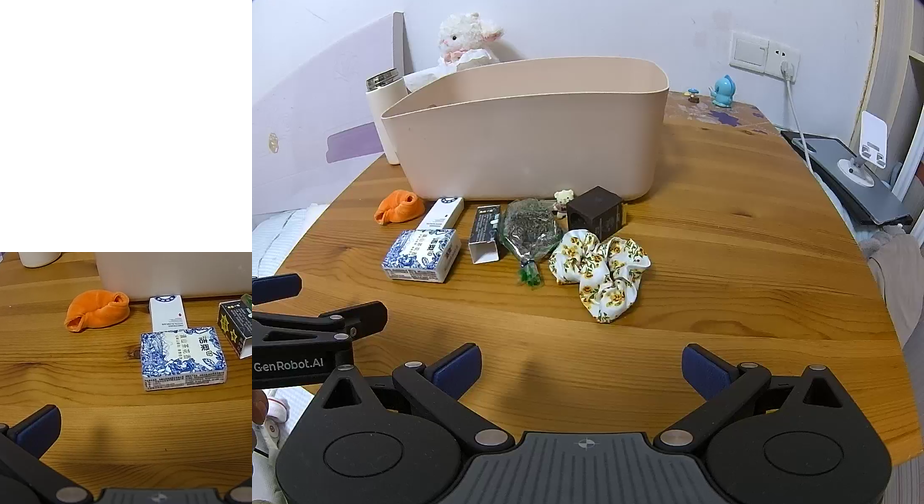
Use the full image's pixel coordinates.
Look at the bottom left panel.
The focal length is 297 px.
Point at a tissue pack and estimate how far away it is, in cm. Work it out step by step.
Position in the image: (183, 358)
Edges: (140, 362), (223, 354)
Apparent size = √((223 − 140)² + (362 − 354)²) = 83 px
True size ≈ 6.4 cm
Distance from the camera = focal length × true size / apparent size = 297 × 6.4 / 83 = 22.9 cm
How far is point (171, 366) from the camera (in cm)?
22.0
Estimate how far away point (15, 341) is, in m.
0.283
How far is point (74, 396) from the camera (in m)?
0.230
